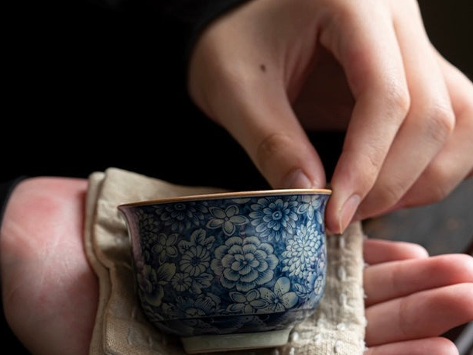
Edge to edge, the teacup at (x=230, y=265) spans 6.4 centimetres.
